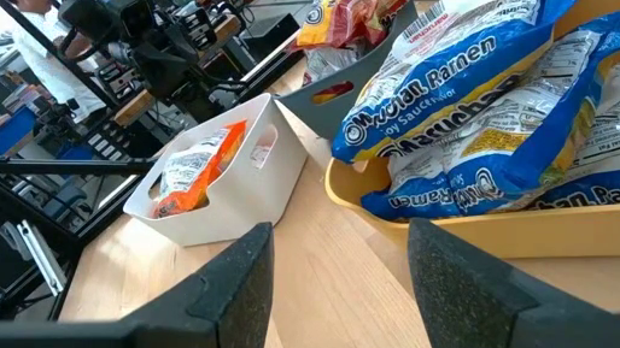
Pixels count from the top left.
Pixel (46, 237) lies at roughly 0.675 metres from the camera.
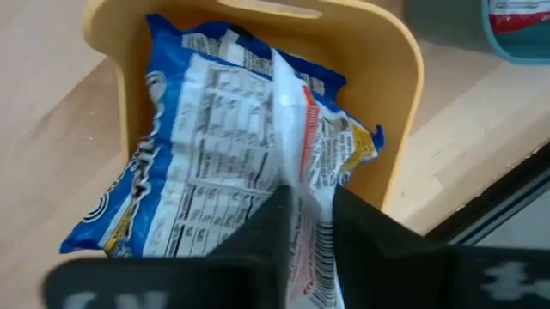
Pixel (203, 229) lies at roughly 0.114 metres from the camera.
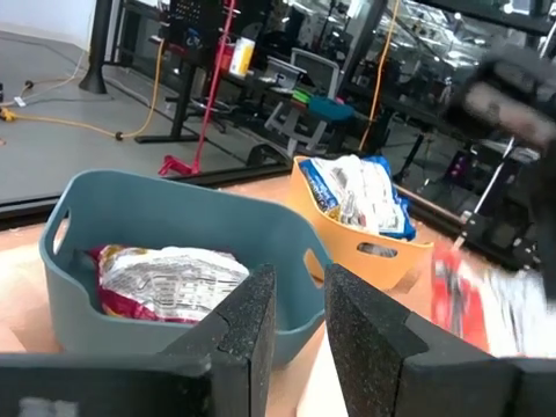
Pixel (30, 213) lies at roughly 0.324 metres from the camera.
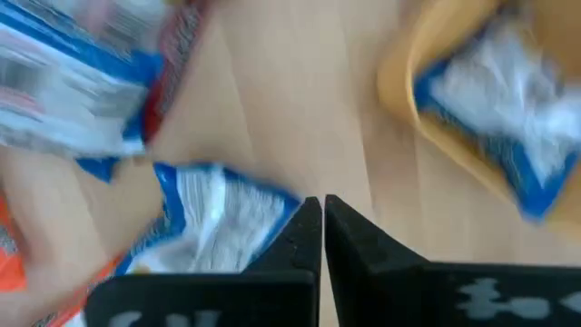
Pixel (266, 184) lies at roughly 0.270 metres from the camera.
